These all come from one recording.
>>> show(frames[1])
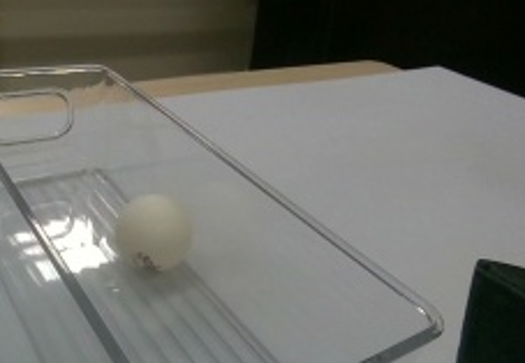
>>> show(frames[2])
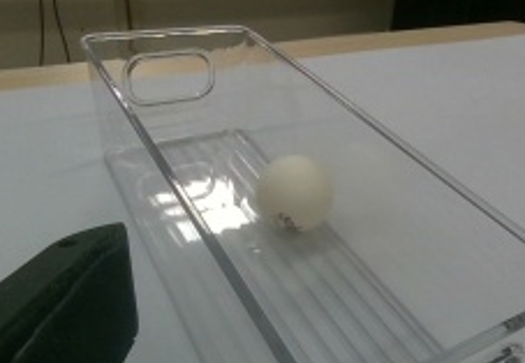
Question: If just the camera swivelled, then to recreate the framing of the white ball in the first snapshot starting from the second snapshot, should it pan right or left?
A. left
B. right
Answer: B. right

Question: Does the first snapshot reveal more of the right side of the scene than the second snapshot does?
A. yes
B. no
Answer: A. yes

